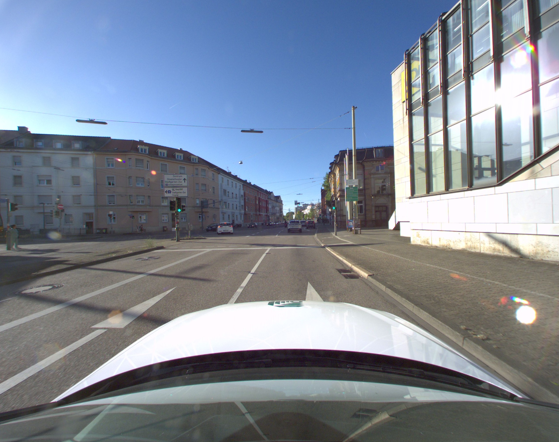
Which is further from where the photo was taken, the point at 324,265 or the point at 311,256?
the point at 311,256

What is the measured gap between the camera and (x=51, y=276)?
242 inches

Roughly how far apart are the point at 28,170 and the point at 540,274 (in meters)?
59.0

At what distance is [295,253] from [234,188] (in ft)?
197

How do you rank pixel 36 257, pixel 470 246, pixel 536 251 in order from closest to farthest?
pixel 536 251
pixel 470 246
pixel 36 257

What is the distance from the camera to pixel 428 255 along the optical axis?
752cm

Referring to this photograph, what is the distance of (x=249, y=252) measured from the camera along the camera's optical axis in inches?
401

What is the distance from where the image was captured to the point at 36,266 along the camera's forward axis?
7401 mm

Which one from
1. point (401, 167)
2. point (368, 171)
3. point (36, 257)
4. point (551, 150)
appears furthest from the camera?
point (368, 171)

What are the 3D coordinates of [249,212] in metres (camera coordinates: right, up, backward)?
(-11.29, 3.00, -79.94)

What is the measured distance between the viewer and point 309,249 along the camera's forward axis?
10937mm

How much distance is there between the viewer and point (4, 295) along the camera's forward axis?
4.55 m

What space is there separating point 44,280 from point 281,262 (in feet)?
21.8

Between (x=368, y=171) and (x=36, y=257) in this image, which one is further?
(x=368, y=171)

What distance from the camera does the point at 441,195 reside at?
29.5 ft

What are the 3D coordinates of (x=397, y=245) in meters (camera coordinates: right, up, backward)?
(5.71, -1.17, -10.14)

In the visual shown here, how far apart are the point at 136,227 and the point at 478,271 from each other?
4729 cm

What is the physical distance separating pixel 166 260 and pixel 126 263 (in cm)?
139

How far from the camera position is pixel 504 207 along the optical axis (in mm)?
6860

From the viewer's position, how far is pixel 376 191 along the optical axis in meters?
31.8

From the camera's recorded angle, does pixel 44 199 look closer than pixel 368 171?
No

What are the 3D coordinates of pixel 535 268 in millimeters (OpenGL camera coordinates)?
(6354, -1156, -5171)

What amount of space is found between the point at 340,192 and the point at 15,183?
54.4m
